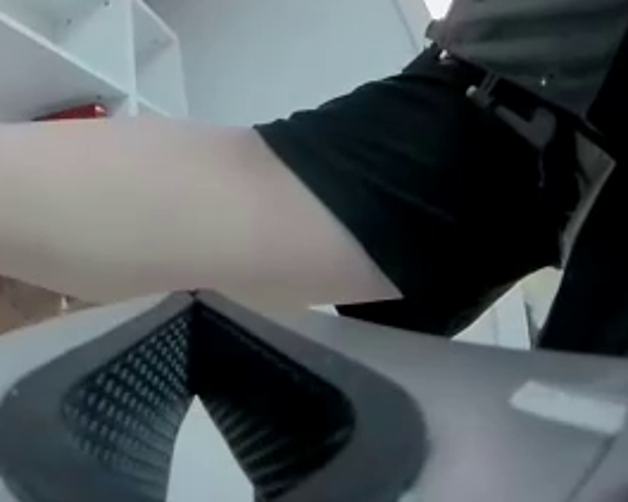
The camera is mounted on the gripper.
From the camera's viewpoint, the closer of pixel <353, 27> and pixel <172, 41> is pixel <172, 41>.
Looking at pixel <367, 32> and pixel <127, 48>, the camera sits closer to pixel <127, 48>.
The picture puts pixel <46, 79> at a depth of 46.8 cm.
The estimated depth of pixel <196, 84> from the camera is 125.2 cm.
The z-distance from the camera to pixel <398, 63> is 117.5 cm.
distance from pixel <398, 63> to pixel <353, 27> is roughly 21.5 cm
